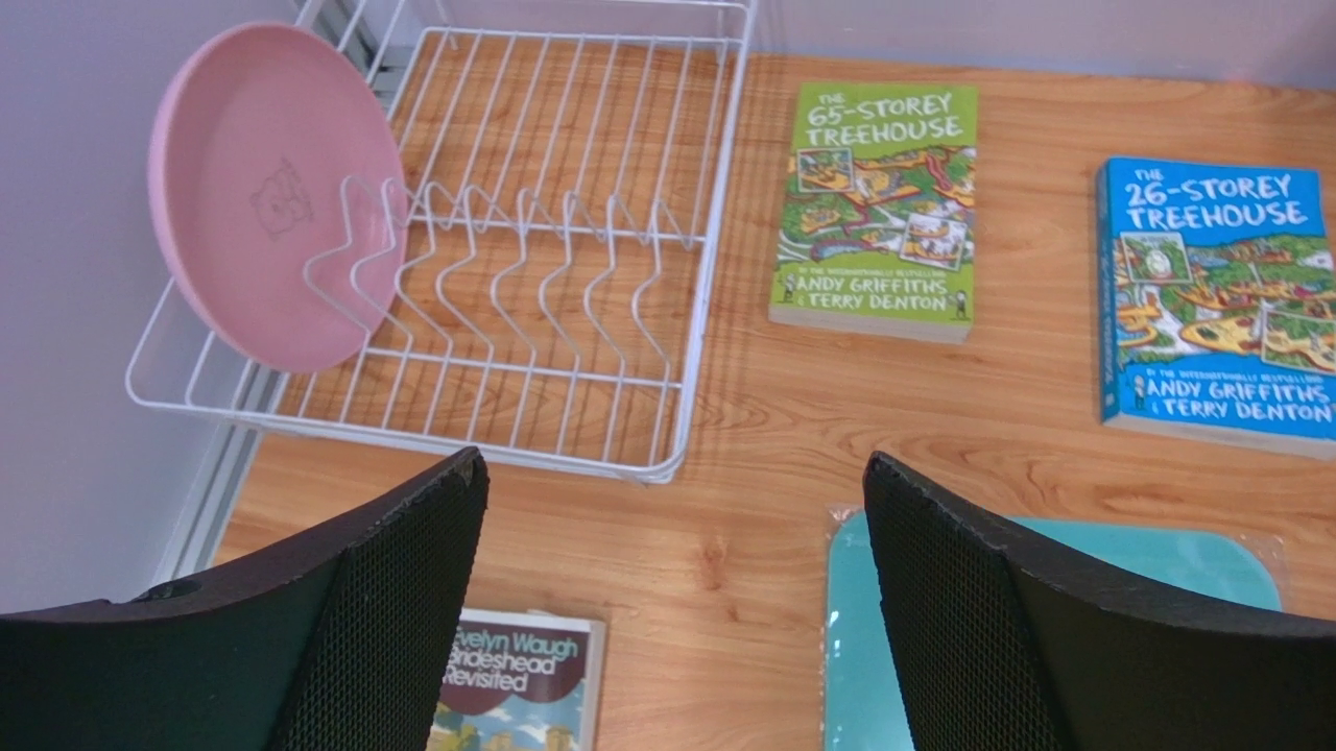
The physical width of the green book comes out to 5.1 inches.
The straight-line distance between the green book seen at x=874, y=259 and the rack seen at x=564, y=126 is 10.8 inches.
